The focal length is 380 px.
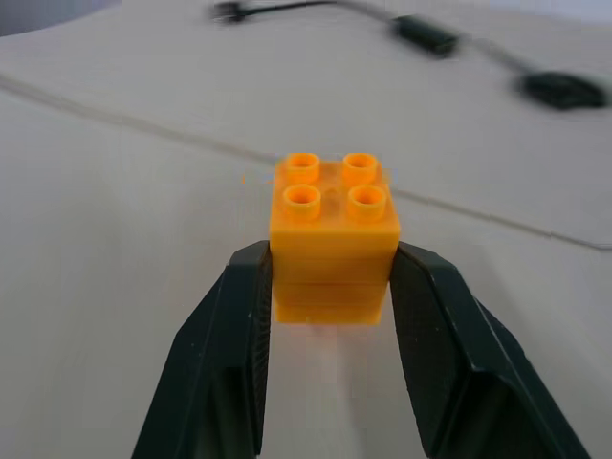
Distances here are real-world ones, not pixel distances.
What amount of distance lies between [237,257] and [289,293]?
0.97 inches

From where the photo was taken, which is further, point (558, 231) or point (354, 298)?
point (558, 231)

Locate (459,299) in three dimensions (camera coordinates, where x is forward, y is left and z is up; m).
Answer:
(0.067, -0.027, -0.012)

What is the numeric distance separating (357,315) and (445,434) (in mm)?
41

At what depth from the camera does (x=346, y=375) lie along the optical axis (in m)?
0.093

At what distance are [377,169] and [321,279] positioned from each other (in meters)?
0.033

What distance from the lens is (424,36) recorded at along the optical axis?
295mm

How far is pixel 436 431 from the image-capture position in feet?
0.217

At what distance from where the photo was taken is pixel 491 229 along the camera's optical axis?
14.8 cm

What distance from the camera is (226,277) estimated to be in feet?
0.239

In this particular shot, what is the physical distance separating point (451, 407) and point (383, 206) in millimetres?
44

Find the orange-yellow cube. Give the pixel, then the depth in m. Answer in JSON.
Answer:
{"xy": [335, 235], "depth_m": 0.087}

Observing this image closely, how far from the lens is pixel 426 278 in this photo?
7.4 cm

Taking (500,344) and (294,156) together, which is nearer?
(500,344)

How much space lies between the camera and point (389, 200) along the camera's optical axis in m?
0.096

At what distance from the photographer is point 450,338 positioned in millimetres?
62

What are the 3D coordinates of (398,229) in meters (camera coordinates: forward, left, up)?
(0.087, -0.021, 0.000)

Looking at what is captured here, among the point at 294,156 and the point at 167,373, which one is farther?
the point at 294,156
